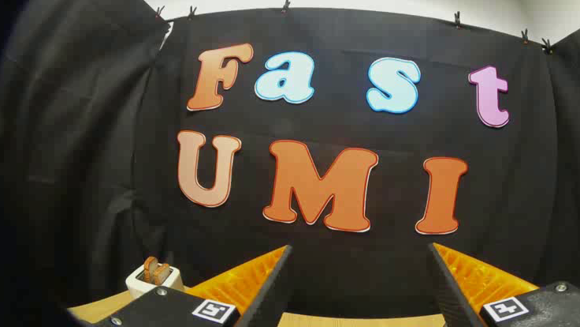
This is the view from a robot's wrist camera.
**Question:** What is the depth value of the spot at pixel x=238, y=186? (Unit: cm) Roughly is fine. Reply in plain English.
**Answer:** The z-distance from the camera to the spot at pixel x=238, y=186 is 89 centimetres.

**Question:** Which is closest to the camera between the spot at pixel x=200, y=56 and the spot at pixel x=352, y=181? Reply in plain English.
**Answer:** Of the spot at pixel x=352, y=181 and the spot at pixel x=200, y=56, the one nearer the lens is the spot at pixel x=352, y=181.

**Question:** How far away does the spot at pixel x=251, y=81 sit from the point where this was shot? (Unit: cm) Roughly is fine. Reply in plain English.
**Answer:** The z-distance from the camera to the spot at pixel x=251, y=81 is 92 centimetres.

**Question:** Measure the spot at pixel x=320, y=225 to the spot at pixel x=327, y=110, straight line. (Unit: cm) Roughly is fine. Reply in plain English.
**Answer:** Going straight from the spot at pixel x=320, y=225 to the spot at pixel x=327, y=110 covers 43 centimetres.

**Question:** What is the distance between the camera and the spot at pixel x=327, y=110? (Unit: cm) Roughly is fine. Reply in plain English.
**Answer:** Looking through the camera, the spot at pixel x=327, y=110 is about 82 centimetres away.

**Question:** i need the depth for the spot at pixel x=320, y=225
(Unit: cm) Roughly is fine. Reply in plain English.
**Answer:** The spot at pixel x=320, y=225 lies at roughly 81 centimetres from the camera.

**Question:** Estimate depth: the spot at pixel x=547, y=145. (Unit: cm) Roughly is fine. Reply in plain English.
**Answer:** The spot at pixel x=547, y=145 is at a depth of 59 centimetres.

